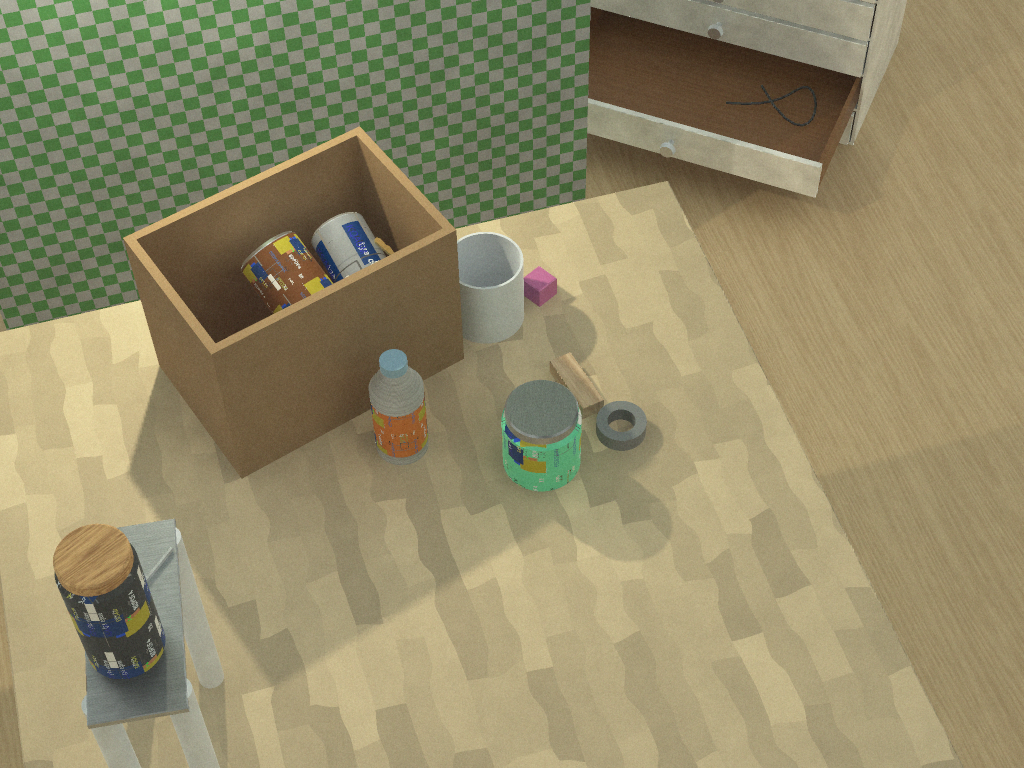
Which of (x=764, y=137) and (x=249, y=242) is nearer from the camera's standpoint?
(x=249, y=242)

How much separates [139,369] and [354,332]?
0.313 m

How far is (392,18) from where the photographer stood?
2296mm

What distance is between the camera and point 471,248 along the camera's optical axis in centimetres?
200.5

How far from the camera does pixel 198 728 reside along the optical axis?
147.8 cm

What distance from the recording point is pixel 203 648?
1.671 m

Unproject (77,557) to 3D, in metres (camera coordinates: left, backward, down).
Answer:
(0.346, -1.345, 0.138)

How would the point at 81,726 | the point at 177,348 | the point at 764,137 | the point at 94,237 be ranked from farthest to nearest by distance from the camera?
the point at 764,137, the point at 94,237, the point at 177,348, the point at 81,726

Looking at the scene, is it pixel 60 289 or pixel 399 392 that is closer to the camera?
pixel 399 392

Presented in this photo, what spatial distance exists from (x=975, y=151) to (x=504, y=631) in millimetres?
1706

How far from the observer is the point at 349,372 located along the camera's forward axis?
1.883m

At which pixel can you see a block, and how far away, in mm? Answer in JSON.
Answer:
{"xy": [539, 286], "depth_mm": 2027}

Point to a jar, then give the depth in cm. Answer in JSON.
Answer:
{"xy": [541, 435], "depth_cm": 180.0}

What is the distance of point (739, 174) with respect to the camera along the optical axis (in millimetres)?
2922

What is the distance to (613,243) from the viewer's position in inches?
83.08

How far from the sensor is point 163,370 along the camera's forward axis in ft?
6.531

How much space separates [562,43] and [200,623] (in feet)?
3.694

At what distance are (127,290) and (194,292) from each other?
2.118 feet

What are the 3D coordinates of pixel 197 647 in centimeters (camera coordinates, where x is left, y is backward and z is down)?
(31.0, -166.7, 26.0)
